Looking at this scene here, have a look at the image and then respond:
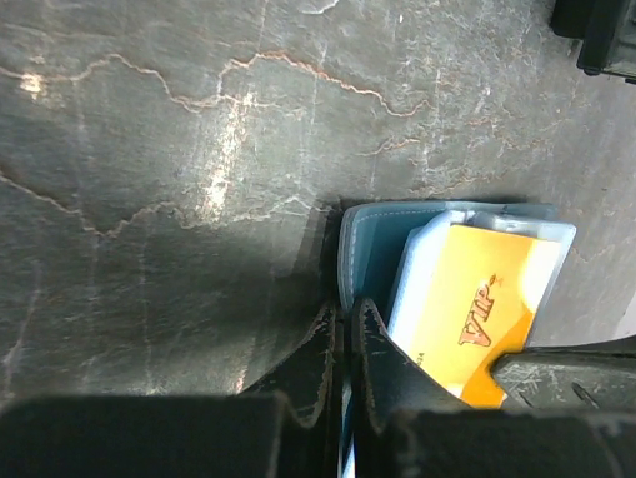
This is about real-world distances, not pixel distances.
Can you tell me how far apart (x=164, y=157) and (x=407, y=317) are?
3.95 inches

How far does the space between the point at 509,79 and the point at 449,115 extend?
0.037 meters

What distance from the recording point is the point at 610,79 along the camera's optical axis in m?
0.249

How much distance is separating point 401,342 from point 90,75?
12.4 centimetres

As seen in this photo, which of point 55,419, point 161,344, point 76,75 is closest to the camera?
point 55,419

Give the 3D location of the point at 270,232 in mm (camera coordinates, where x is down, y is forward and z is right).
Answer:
(-2, 122, -11)

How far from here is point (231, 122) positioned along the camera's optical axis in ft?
0.336

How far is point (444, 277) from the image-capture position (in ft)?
0.566

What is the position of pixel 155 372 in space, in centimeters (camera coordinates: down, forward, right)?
(3.0, 11.4, -3.7)

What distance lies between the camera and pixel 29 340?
0.299 ft

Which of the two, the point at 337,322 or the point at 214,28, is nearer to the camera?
the point at 214,28

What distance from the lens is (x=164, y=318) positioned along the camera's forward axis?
4.32 inches

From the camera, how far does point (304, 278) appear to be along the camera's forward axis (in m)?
0.137

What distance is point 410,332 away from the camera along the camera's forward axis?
0.556 feet

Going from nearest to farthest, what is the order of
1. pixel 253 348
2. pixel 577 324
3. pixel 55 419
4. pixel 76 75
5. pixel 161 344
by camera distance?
pixel 55 419
pixel 76 75
pixel 161 344
pixel 253 348
pixel 577 324

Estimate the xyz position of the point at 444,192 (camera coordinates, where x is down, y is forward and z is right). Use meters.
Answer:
(-0.017, 0.173, 0.045)

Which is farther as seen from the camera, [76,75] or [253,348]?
[253,348]

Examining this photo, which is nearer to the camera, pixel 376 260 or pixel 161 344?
pixel 161 344

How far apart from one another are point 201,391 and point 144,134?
6.8 centimetres

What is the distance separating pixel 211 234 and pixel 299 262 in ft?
0.101

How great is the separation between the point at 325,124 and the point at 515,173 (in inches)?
4.86

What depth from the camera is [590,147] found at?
10.63 inches

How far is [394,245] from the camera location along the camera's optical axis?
15.4cm
